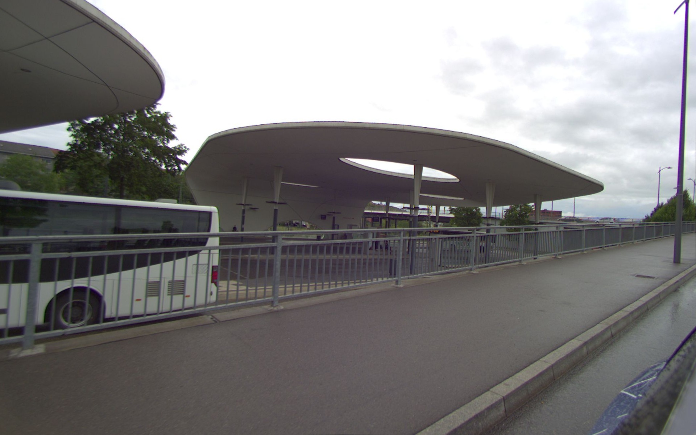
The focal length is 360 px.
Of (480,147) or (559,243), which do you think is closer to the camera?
(559,243)

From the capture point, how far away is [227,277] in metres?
17.1

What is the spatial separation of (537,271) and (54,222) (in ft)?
35.6

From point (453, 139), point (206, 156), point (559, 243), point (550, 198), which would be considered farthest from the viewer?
point (550, 198)

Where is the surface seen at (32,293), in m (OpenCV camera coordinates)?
(-6.55, 1.64, 7.60)

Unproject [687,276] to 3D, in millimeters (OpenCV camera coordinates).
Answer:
(8018, 1409, 8390)

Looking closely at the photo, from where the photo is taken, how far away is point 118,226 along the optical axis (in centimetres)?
874

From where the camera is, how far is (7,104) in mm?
15230

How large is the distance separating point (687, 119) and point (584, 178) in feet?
63.0

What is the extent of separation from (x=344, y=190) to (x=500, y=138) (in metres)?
28.3

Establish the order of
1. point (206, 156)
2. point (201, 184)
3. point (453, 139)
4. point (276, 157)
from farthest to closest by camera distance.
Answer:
point (201, 184) → point (206, 156) → point (276, 157) → point (453, 139)

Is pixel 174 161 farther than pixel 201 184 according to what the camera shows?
No

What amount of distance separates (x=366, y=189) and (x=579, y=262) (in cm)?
3363

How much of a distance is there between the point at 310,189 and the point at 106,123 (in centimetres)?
3168

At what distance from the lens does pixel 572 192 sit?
33.5m

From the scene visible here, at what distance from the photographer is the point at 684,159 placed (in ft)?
36.0

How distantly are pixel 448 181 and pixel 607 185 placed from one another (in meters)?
13.6

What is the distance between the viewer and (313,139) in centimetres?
1956

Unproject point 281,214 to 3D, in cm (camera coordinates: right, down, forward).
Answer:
(-891, 7, 5173)

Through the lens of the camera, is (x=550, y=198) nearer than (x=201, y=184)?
Yes

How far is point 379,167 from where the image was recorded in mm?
32379

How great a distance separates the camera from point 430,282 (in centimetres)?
2018

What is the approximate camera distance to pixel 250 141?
21.7 m
